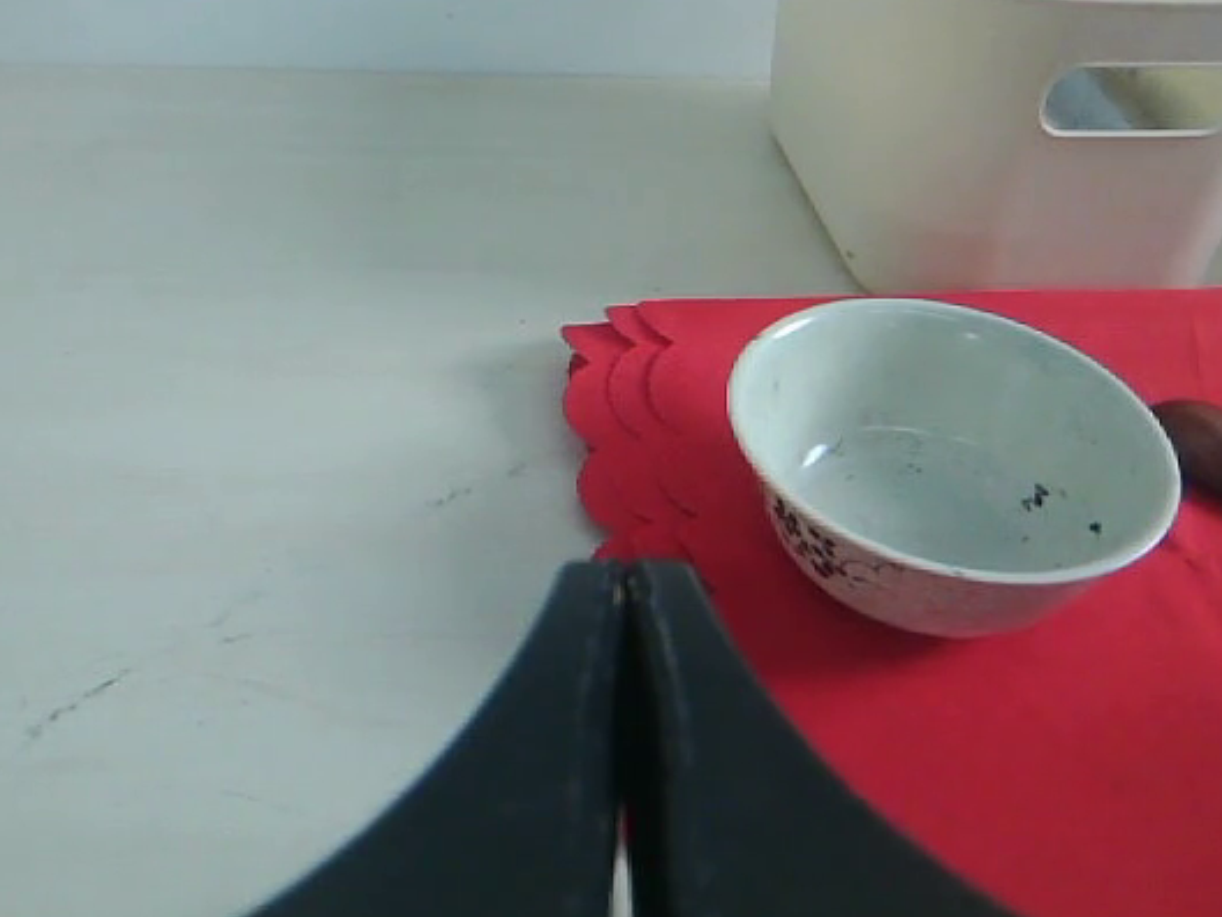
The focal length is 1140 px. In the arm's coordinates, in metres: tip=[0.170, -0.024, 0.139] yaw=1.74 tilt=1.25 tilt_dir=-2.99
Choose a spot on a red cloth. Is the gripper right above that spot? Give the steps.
Red cloth: pixel (1139, 767)
Going straight down, the gripper lands: below the image
Error right in the image: about 0.134 m
Error up in the image: about 0.084 m
Image right, in the arm's axes = (cos(yaw), sin(yaw)) = (cos(1.74), sin(1.74)) = (-0.168, 0.986)
Image up, in the arm's axes = (-sin(yaw), cos(yaw)) = (-0.986, -0.168)
Move = error right * image right + error up * image up = 0.134 * (-0.168, 0.986) + 0.084 * (-0.986, -0.168) = (-0.105, 0.118) m
New position = tip + move = (0.170, -0.024) + (-0.105, 0.118) = (0.065, 0.094) m
Distance to move = sqrt((-0.105)^2 + 0.118^2) = 0.158 m
Lined up (within 0.02 m)? 0.158 >= 0.02, so no
